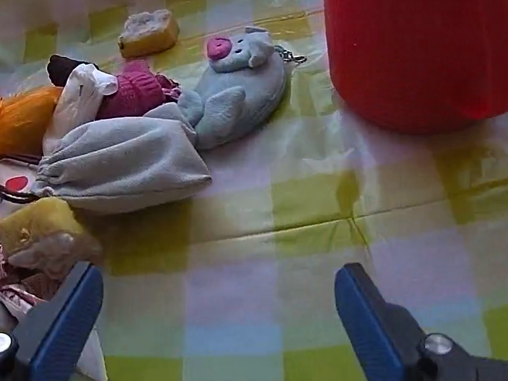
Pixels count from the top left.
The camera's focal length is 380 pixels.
If the tall red plastic thermos jug were moved slightly leftward in the frame, would it get farther from the yellow sponge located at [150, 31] in the image? Answer: no
In the camera's view, should the gripper head left or right to get from the grey drawstring pouch to the tall red plastic thermos jug? Answer: right
If you had to point to where the yellow sponge isn't, would you point left or right of centre? Answer: right
Suppose the image is rotated 180 degrees. Which of the tall red plastic thermos jug or the grey drawstring pouch would end up nearer the top edge? Answer: the grey drawstring pouch
Suppose a depth sensor's output is colored so far things are bright and near things are dark. Which of the yellow sponge or the grey drawstring pouch shows up darker? Answer: the grey drawstring pouch
Sweeping the pink snout closer to the grey drawstring pouch: fingers go on which side of the pink snout, left or right, in the camera view? Answer: right
